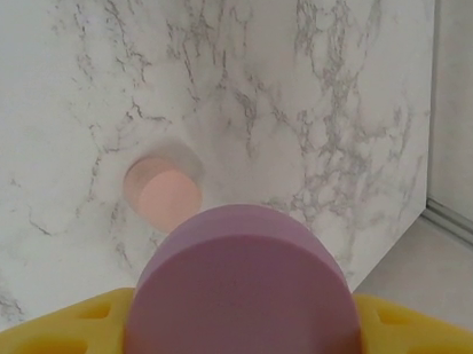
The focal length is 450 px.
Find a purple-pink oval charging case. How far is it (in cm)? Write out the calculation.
Location: (241, 348)
Opposite edges: (126, 329), (359, 329)
Span in pixels = 359 − 126 = 233 px
True span ≈ 3.8 cm
Depth = focal length × true span / span in pixels = 450 × 3.8 / 233 = 7.3 cm
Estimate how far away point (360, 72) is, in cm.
42.1
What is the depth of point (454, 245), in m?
0.79
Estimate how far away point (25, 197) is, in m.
0.25
